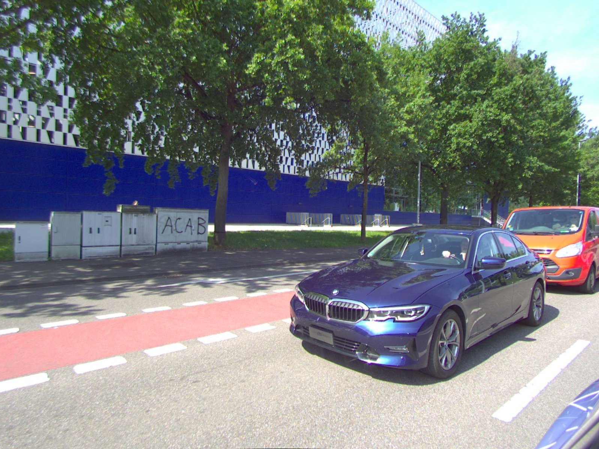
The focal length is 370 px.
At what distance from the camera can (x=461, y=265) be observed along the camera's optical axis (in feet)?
14.1

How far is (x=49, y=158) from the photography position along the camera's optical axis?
22755mm

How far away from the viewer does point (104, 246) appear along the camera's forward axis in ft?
38.6

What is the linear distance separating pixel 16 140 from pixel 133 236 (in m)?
15.5

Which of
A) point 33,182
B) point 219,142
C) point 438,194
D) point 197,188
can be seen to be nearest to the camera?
point 219,142

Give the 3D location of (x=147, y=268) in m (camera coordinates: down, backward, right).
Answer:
(1.20, -10.24, -4.26)

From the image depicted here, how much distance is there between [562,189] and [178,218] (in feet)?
146

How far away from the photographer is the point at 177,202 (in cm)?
2868

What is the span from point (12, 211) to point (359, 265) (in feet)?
81.5

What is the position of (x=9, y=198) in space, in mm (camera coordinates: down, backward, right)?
(-1503, -21431, -17346)

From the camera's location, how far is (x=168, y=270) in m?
10.2

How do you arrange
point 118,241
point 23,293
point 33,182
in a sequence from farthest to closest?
1. point 33,182
2. point 118,241
3. point 23,293

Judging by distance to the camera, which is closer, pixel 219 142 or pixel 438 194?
pixel 219 142

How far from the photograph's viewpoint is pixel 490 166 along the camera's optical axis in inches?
1043

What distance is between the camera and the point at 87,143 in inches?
569

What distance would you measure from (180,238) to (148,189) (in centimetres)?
1547

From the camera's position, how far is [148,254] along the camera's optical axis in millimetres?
12735

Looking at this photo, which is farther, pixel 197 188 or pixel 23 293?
pixel 197 188

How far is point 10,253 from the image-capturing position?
10.3 m

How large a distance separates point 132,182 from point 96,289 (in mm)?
20521

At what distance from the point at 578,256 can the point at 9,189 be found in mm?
26863

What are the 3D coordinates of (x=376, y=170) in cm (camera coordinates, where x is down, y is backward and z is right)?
(-321, -2321, 475)

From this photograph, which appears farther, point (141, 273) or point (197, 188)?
point (197, 188)
